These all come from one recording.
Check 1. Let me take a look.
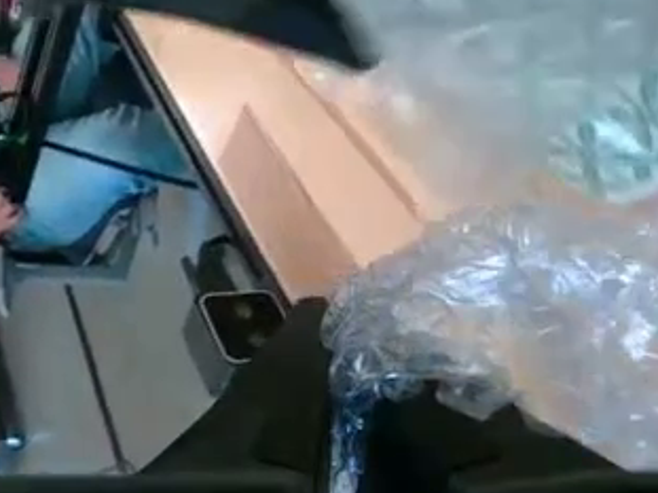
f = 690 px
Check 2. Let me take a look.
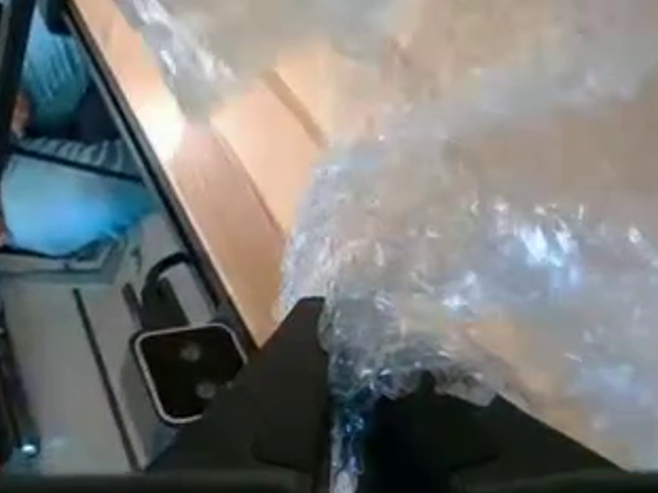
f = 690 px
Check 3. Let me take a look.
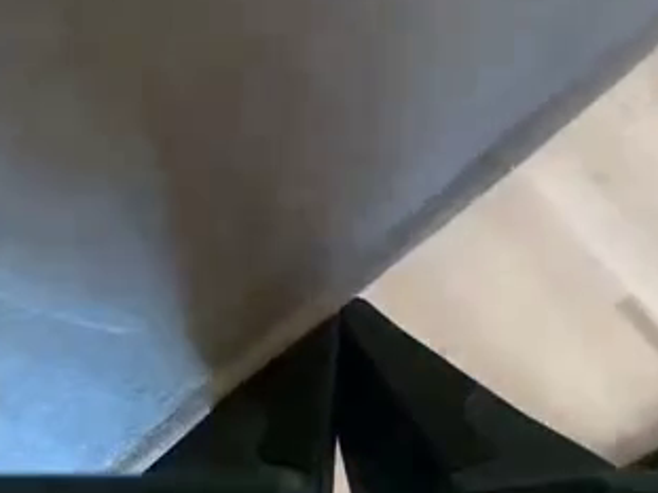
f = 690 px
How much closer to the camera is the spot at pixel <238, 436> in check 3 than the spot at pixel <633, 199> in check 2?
0.10 m.
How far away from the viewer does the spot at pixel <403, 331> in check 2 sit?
Approximately 0.09 m.
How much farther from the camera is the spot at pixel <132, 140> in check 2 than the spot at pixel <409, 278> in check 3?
0.05 m.
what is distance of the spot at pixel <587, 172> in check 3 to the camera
Approximately 0.32 m.
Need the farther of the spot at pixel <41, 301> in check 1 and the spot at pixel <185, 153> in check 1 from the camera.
The spot at pixel <41, 301> in check 1.
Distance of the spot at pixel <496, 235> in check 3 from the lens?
Approximately 0.34 m.
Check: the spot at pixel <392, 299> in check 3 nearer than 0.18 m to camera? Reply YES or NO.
NO.
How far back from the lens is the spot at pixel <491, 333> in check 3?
Approximately 0.35 m.
